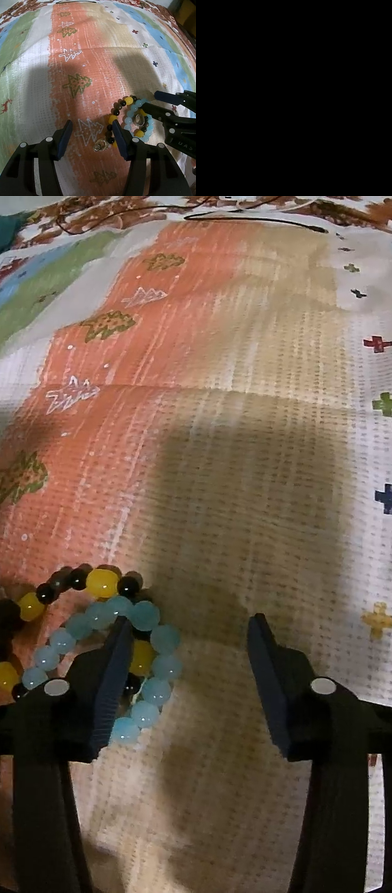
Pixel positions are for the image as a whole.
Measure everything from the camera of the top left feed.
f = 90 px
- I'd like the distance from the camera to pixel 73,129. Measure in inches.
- 4.6 inches
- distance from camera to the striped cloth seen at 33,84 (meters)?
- 0.124 meters
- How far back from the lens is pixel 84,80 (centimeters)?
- 13.9 centimeters
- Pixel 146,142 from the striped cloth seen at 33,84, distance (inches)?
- 8.3 inches
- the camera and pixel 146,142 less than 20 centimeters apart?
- yes
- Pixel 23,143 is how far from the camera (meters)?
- 0.058 meters
